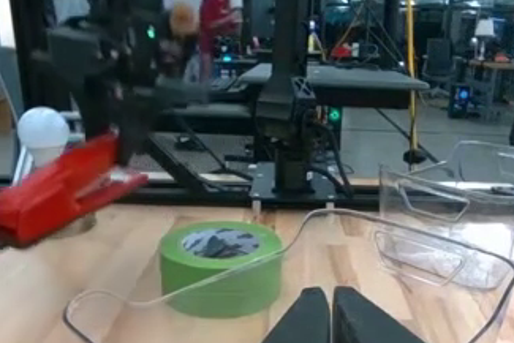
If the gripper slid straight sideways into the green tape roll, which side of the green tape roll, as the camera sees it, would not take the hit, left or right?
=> left
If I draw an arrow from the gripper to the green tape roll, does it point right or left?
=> left
